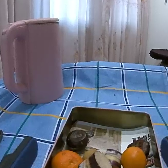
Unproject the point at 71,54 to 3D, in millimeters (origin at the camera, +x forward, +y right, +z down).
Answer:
(1341, -113, -255)

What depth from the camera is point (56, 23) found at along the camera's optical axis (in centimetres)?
36.7

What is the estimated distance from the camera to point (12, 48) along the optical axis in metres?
0.308

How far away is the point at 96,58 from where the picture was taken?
153.7 centimetres

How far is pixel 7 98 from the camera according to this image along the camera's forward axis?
0.403m

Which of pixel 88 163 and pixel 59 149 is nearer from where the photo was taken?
pixel 88 163

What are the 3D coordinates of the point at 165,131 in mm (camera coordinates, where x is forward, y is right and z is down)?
(285, 170, 98)

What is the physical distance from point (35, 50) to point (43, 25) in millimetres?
63

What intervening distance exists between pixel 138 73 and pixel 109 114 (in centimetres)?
24.9

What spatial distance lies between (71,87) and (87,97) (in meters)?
0.077

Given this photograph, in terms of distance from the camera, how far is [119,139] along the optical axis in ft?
0.896

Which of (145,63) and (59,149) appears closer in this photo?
(59,149)

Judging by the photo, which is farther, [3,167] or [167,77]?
[167,77]

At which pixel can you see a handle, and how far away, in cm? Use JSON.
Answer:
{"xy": [9, 62], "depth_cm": 31.1}

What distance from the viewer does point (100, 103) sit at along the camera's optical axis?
0.395 metres

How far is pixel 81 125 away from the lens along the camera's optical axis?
0.992ft

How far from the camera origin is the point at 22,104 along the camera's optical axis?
39.1 centimetres

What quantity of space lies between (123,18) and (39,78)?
176.2 cm
